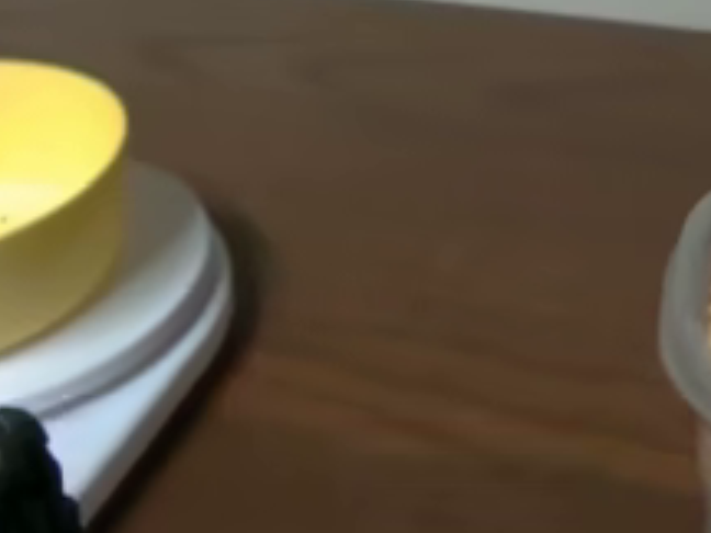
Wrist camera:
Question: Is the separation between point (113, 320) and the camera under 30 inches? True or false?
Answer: true

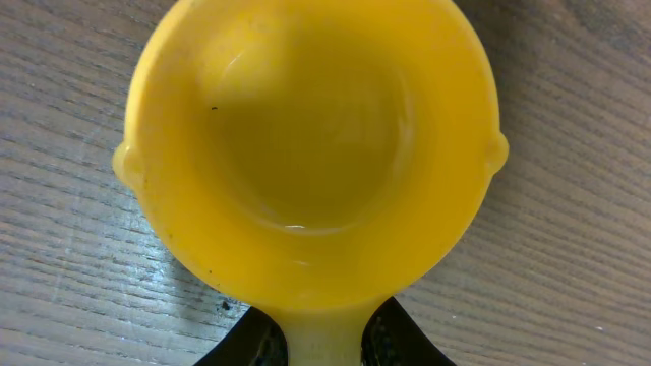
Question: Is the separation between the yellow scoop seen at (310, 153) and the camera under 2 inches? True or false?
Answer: false

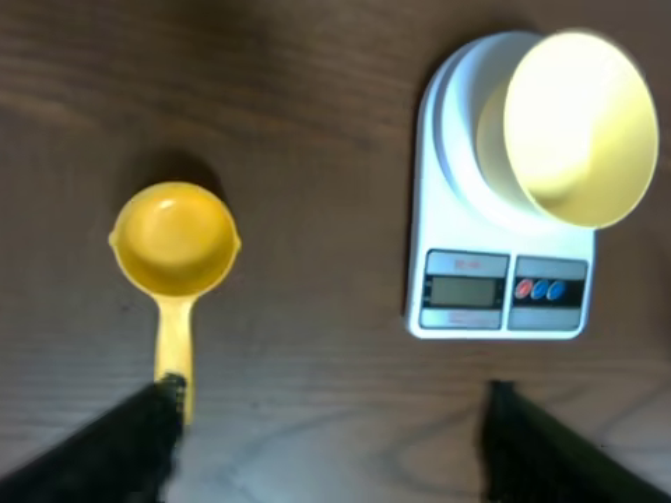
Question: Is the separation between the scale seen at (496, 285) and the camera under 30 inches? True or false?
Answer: true

